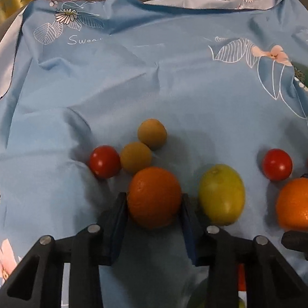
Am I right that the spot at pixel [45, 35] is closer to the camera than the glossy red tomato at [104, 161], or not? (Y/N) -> N.
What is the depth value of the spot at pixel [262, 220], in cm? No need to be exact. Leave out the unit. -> 11
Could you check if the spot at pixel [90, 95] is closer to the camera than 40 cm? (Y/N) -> Y.
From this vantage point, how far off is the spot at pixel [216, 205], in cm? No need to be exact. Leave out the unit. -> 10
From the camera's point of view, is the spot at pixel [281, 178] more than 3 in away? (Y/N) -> Y.
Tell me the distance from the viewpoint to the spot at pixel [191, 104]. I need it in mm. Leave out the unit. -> 174
